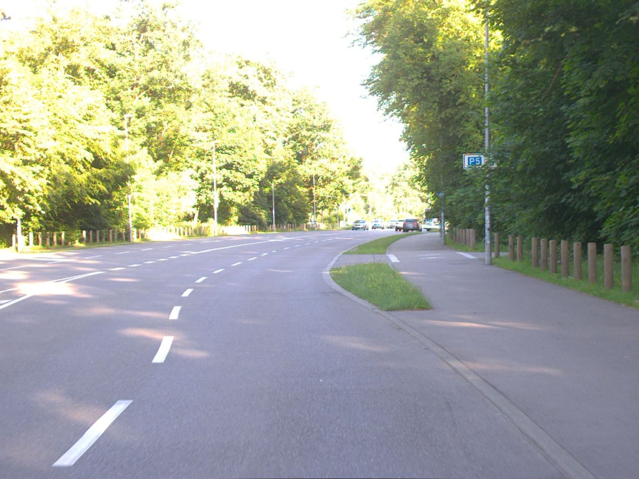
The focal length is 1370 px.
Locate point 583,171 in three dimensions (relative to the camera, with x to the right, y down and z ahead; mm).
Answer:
(6445, -1657, 33367)

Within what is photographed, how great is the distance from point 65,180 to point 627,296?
51220mm

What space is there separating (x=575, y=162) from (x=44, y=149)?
119 ft

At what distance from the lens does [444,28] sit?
6051 centimetres

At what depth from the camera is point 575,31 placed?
86.9 ft

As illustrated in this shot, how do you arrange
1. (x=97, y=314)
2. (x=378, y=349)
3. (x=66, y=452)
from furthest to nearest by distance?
1. (x=97, y=314)
2. (x=378, y=349)
3. (x=66, y=452)

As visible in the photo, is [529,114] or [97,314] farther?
[529,114]

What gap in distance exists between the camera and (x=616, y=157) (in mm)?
30994

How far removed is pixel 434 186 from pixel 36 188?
23365mm

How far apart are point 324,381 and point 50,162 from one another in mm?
51973

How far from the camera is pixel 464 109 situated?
199 feet

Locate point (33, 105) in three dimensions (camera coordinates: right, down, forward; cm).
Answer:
(-1344, -628, 6444)

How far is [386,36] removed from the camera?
218ft

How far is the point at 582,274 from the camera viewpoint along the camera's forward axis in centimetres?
2908

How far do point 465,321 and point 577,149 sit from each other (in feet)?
55.7

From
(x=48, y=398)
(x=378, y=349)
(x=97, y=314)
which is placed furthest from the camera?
(x=97, y=314)

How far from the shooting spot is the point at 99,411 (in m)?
10.8

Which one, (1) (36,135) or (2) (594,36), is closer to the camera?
(2) (594,36)

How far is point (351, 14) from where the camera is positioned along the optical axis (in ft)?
219

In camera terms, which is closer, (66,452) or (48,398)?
(66,452)

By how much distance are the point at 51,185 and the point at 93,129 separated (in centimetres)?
855

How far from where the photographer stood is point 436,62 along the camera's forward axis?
6052 centimetres

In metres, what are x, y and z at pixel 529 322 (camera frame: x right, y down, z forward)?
(2.81, 1.10, 18.31)
